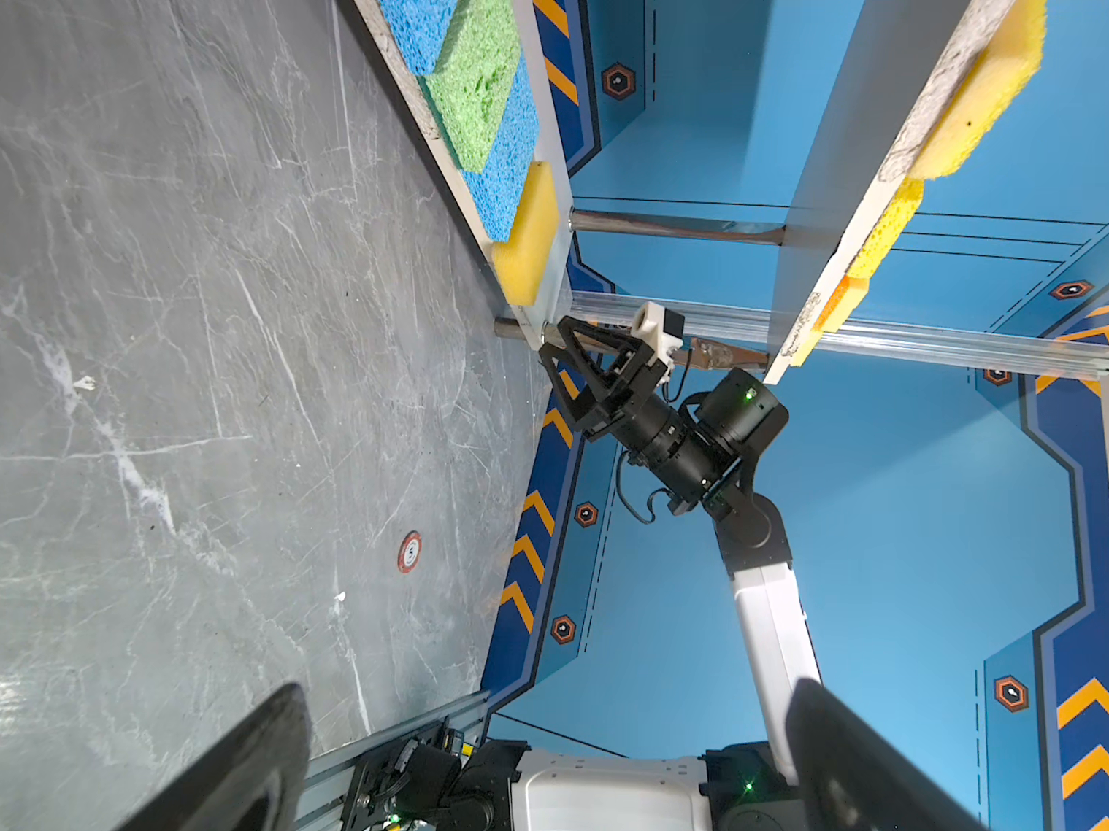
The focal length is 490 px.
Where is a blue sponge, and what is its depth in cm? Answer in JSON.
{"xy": [497, 187], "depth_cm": 38.8}
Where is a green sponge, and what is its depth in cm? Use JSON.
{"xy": [468, 83], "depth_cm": 31.5}
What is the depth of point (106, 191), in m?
0.209
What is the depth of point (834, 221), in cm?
35.6
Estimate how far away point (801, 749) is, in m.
0.091
